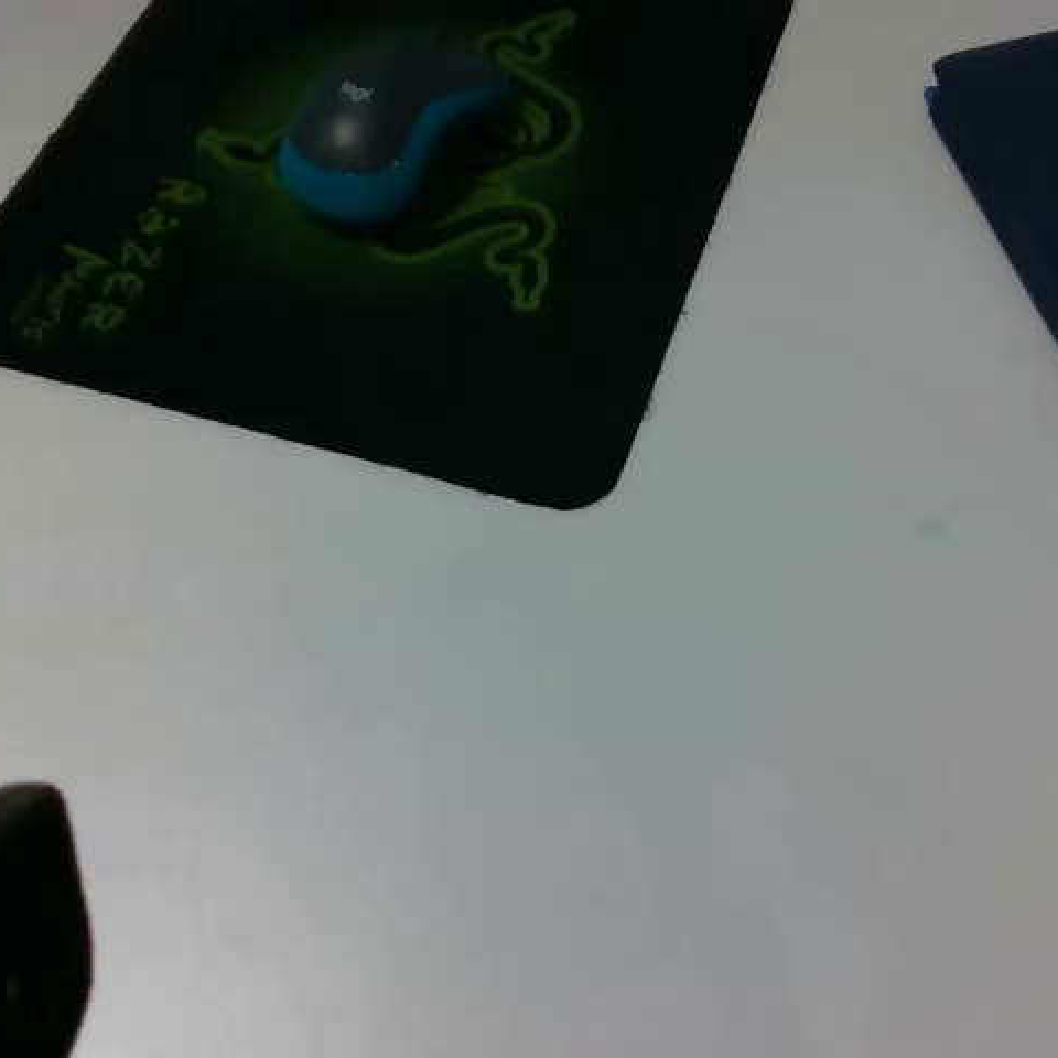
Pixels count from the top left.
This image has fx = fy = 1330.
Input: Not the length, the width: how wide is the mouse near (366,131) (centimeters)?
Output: I'd estimate 4.8 centimeters.
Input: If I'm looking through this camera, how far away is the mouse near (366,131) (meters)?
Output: Around 0.449 meters.
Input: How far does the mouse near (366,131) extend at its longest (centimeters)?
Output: Roughly 8.0 centimeters.
